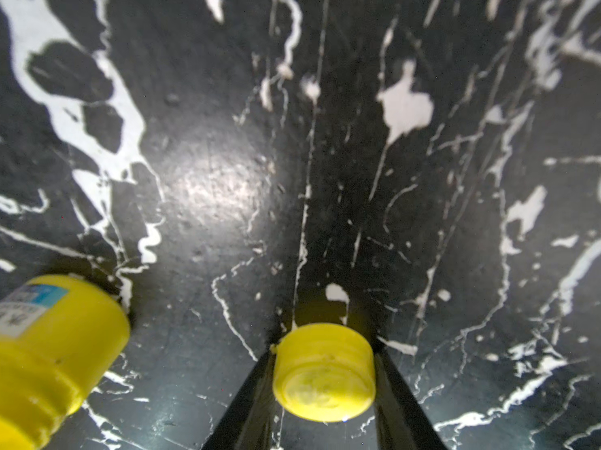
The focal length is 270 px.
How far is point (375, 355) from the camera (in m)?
0.091
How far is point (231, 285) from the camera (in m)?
0.081
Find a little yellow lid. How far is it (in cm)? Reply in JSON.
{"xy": [325, 371], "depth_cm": 7.8}
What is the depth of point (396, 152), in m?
0.061
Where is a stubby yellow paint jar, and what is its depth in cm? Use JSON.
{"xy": [34, 354], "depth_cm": 6.6}
